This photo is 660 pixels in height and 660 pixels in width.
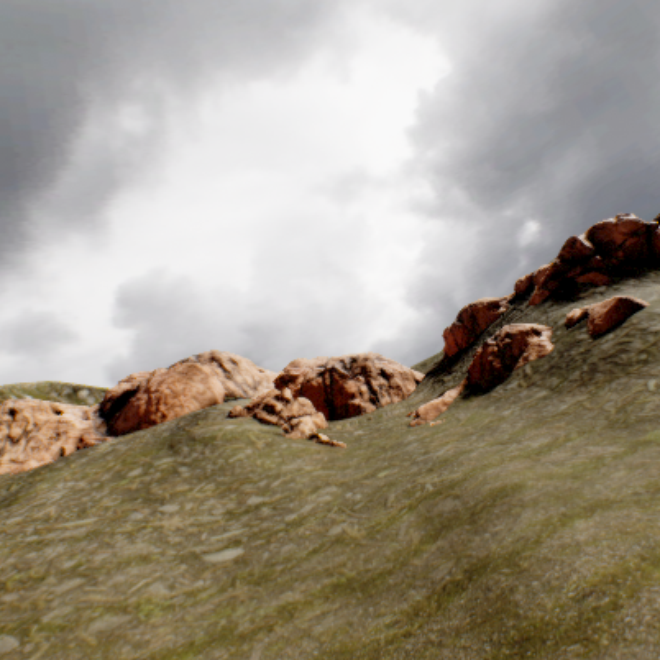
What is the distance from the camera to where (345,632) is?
12.1 meters

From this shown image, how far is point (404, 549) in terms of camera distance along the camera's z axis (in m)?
14.7

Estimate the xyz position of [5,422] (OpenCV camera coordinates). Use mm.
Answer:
(-26780, 7247, 50315)

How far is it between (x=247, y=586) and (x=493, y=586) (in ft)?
28.6

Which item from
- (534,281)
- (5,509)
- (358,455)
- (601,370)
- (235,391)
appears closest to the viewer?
(601,370)

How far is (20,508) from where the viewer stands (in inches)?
1217

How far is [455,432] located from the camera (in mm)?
25436

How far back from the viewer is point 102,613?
1757 centimetres

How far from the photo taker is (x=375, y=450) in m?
28.2

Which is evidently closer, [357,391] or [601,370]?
[601,370]

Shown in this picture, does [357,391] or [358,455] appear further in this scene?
[357,391]

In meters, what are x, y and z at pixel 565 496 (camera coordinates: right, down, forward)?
(5.78, 3.99, 12.79)

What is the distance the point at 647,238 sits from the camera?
33.4 meters

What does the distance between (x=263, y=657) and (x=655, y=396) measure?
1415 centimetres

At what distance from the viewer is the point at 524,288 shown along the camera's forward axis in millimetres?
41602

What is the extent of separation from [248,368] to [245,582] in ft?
198

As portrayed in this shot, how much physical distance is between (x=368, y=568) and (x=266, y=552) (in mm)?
5253

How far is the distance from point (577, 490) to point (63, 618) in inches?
592

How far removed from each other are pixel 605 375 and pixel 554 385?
291 cm

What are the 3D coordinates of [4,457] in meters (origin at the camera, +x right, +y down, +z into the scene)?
(-25.00, 9.42, 47.20)

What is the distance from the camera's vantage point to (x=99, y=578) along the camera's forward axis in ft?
65.6

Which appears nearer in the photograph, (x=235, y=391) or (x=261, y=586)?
(x=261, y=586)

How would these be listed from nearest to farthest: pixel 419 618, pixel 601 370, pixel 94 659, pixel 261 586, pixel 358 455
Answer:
pixel 419 618 → pixel 94 659 → pixel 261 586 → pixel 601 370 → pixel 358 455
